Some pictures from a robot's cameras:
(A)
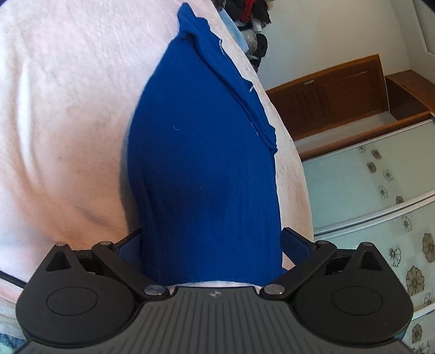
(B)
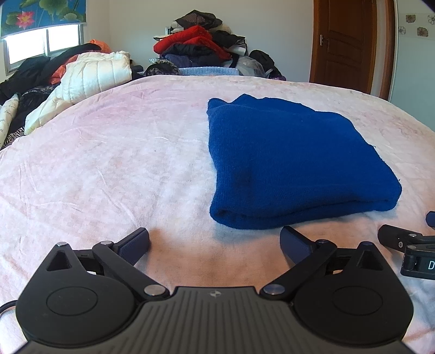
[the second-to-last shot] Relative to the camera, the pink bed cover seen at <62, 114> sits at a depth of 0.11 m.
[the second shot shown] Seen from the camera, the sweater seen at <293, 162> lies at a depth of 0.18 m.
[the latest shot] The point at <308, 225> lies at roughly 0.15 m from the camera.
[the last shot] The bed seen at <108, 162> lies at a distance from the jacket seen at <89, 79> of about 0.53 m.
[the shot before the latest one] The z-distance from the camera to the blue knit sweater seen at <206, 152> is 0.25 m.
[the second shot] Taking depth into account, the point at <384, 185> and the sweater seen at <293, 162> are 0.10 m apart.
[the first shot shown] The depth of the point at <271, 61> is 1.97 m.
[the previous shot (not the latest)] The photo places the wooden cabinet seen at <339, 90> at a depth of 2.05 m.
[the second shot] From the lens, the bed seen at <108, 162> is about 0.22 m away.
